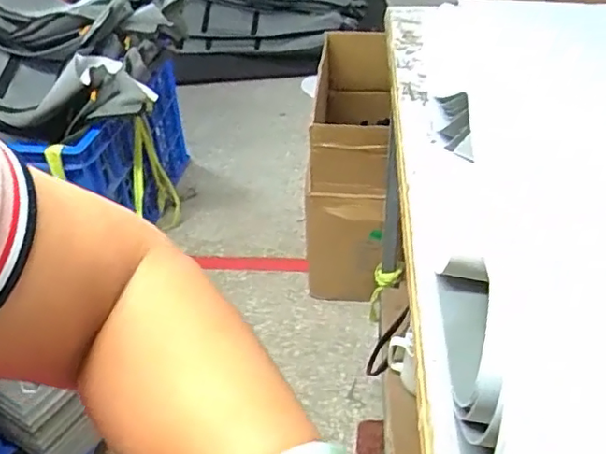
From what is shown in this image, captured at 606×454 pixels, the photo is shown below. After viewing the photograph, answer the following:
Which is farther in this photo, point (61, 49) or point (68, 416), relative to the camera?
point (61, 49)

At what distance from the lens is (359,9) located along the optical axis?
107.02 inches

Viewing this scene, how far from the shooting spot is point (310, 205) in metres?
1.261

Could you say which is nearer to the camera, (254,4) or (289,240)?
(289,240)

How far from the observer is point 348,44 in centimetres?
149.1

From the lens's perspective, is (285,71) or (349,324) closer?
(349,324)

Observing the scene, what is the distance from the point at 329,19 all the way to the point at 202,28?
0.599 meters

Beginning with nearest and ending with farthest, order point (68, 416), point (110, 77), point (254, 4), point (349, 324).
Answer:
point (68, 416) → point (110, 77) → point (349, 324) → point (254, 4)

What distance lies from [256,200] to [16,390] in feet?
3.271

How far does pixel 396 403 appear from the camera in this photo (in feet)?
3.484

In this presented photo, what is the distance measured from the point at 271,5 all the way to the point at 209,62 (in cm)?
40.2

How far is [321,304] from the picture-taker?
1.407 m

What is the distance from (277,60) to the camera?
2.399m

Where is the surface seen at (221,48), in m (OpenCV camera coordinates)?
(-0.368, -0.807, 2.587)

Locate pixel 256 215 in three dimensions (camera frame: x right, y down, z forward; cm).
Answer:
(-13.7, -3.5, 170.0)

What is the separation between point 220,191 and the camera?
1816mm

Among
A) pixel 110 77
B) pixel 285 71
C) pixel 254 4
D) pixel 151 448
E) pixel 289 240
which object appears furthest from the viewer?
pixel 254 4

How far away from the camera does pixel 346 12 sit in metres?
2.708

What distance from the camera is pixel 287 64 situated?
236.8 centimetres

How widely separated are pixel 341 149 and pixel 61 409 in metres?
0.692

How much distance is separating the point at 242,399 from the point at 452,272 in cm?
20.4

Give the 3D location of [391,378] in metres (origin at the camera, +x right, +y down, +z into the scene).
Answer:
(0.165, 0.284, 1.074)

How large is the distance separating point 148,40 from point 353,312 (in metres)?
0.805
